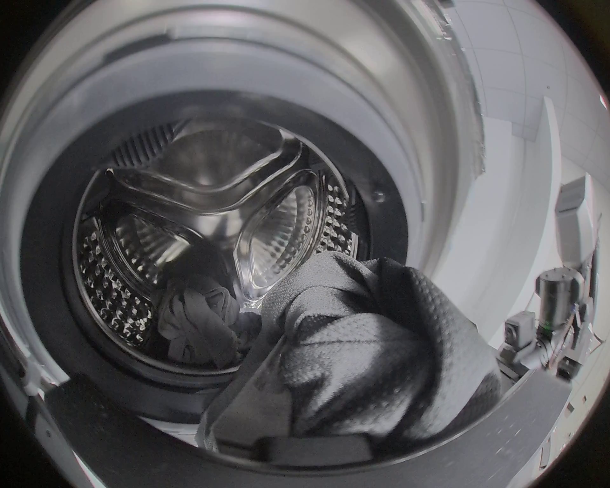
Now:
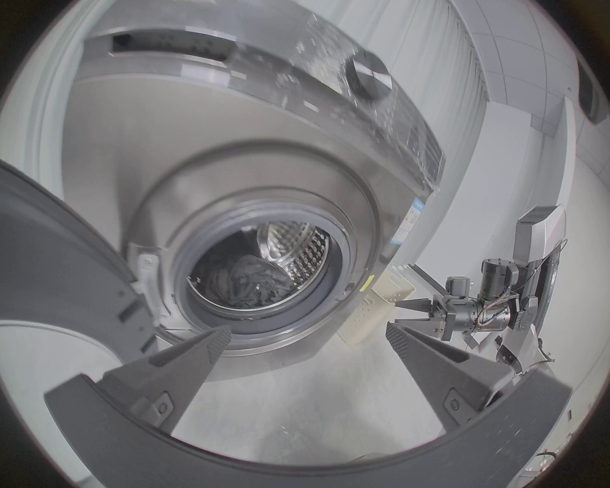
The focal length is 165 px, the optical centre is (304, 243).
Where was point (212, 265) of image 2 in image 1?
[165, 293]
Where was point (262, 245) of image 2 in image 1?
[243, 265]
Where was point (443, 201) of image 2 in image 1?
hidden
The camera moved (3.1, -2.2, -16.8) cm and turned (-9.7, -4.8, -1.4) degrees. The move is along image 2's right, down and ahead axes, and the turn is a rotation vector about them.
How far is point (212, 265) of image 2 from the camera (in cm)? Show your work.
Match in image 1: (165, 293)
Lens distortion: too large to triangulate
Depth by eye ≈ 44.5 cm
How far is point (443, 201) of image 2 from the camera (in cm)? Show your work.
Match in image 1: hidden, so can't triangulate
Depth by eye ≈ 159.5 cm
